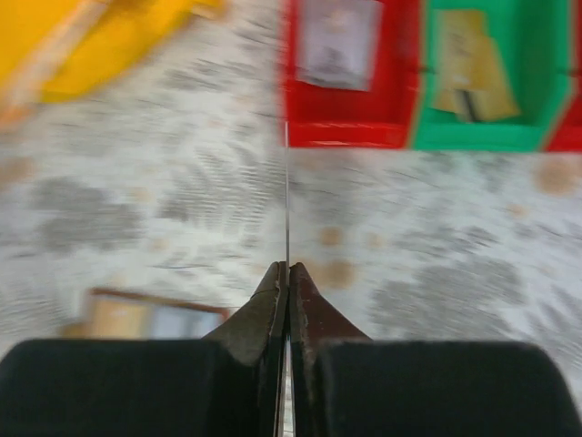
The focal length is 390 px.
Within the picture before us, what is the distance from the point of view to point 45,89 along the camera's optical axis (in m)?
0.39

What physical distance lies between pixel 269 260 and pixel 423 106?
209mm

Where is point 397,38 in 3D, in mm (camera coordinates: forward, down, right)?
(375, -171, 102)

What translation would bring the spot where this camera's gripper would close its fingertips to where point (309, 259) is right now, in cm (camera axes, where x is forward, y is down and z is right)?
(25.8, 2.2, 2.0)

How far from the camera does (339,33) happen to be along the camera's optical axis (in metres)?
0.40

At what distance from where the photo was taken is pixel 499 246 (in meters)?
0.40

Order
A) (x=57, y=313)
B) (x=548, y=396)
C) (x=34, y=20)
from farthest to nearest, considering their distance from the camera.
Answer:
(x=57, y=313) → (x=34, y=20) → (x=548, y=396)

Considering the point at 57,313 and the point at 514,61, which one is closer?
the point at 514,61

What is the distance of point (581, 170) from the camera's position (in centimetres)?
39.4

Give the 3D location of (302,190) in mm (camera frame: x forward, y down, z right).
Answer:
(411, -29, 12)

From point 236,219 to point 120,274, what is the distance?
0.14 m

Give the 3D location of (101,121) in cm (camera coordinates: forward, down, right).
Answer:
(42.9, -10.6, -20.8)

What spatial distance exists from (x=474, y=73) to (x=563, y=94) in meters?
0.10

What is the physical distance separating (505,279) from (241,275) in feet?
0.88

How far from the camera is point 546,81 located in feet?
1.12

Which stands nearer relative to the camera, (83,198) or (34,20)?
(34,20)

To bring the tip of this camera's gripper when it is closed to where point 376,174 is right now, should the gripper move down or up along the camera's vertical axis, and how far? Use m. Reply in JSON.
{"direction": "up", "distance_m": 0.065}

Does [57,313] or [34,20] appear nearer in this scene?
[34,20]

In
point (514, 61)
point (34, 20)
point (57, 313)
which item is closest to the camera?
point (34, 20)

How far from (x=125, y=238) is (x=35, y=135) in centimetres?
15.7

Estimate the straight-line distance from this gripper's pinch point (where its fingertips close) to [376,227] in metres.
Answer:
0.27

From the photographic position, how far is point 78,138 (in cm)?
43.0

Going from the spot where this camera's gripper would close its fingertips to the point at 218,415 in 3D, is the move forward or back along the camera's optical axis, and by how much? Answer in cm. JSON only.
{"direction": "back", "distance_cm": 11.4}

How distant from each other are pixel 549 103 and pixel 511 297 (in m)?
0.19

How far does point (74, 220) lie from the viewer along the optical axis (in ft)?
1.40

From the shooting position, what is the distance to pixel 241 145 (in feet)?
1.37

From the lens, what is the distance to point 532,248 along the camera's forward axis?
393 mm
